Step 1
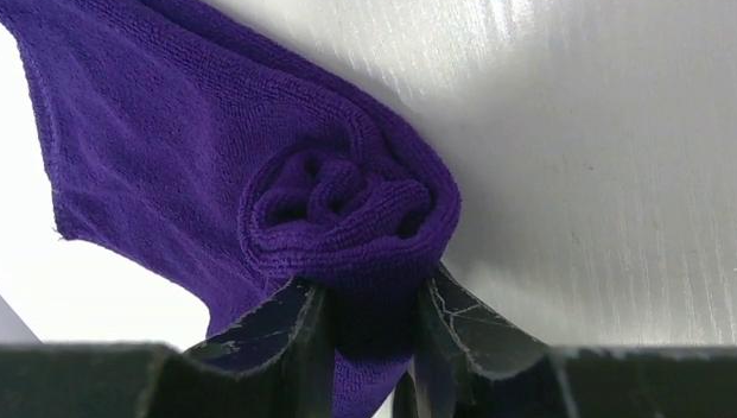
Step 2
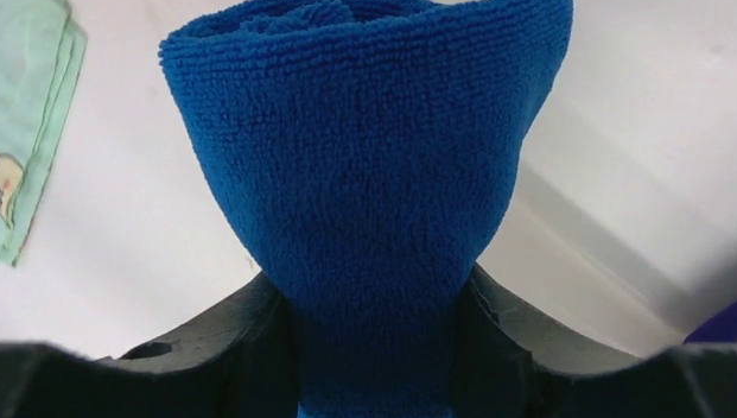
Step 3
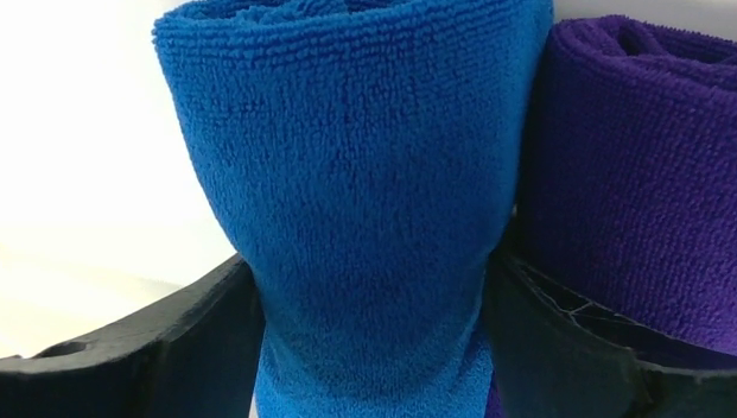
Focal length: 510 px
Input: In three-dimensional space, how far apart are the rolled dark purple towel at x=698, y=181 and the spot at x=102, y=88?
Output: Approximately 16.8 centimeters.
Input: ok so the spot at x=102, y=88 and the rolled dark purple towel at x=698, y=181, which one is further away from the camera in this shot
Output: The spot at x=102, y=88.
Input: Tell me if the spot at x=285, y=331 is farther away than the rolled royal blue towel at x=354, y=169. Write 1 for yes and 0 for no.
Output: 1
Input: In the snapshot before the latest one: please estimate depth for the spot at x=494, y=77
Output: Approximately 9.1 centimeters.
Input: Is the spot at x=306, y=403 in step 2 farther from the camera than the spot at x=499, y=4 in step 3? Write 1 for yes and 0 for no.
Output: 1
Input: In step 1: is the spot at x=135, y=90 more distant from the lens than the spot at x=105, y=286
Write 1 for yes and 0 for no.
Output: 0
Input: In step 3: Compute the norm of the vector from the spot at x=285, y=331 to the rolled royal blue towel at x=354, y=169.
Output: Approximately 5.0 centimeters.
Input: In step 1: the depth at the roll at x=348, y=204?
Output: Approximately 13.4 centimeters.
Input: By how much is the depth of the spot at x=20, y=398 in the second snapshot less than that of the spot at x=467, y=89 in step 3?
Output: 5.9 centimeters.
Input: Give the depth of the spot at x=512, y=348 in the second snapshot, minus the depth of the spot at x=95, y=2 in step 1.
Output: -8.7 centimeters.
